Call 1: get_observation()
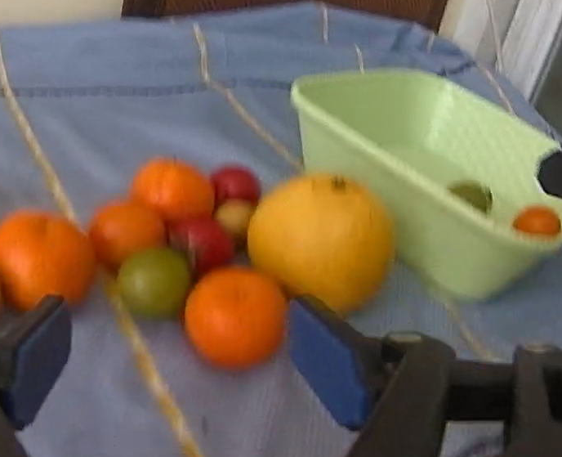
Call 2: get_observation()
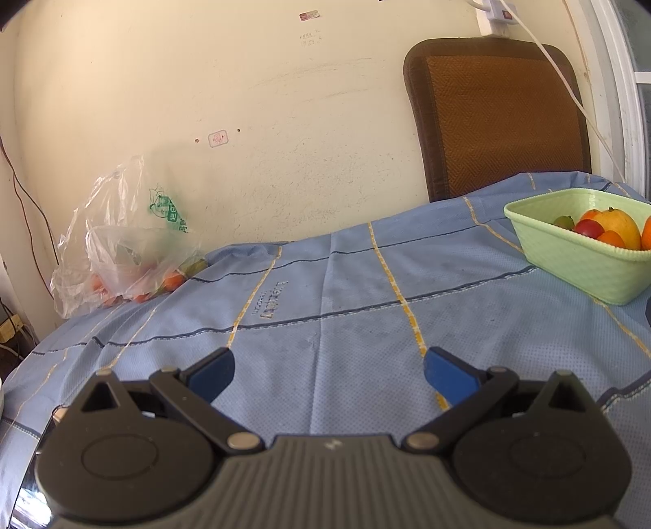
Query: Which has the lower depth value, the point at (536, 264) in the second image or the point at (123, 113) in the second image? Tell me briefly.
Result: The point at (536, 264) in the second image sits closer.
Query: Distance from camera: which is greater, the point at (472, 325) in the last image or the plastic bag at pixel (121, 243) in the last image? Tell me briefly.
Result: The plastic bag at pixel (121, 243) in the last image, it's more distant.
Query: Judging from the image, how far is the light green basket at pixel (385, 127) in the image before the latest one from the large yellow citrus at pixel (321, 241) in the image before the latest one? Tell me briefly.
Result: Somewhere around 7.8 in.
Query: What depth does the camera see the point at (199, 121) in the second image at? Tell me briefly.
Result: Close to 16.8 in.
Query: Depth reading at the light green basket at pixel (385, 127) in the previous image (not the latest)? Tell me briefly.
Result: It's 16.3 in away.
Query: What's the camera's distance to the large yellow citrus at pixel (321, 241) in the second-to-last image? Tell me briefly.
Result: It's roughly 9.4 in from the lens.
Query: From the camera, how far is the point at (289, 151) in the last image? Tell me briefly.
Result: The camera is 17.9 in from the point at (289, 151) in the last image.
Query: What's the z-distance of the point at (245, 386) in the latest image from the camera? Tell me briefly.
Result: 7.9 in from the camera.
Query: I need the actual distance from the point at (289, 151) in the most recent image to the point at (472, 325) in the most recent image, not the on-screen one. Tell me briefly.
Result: I get 15.3 in.
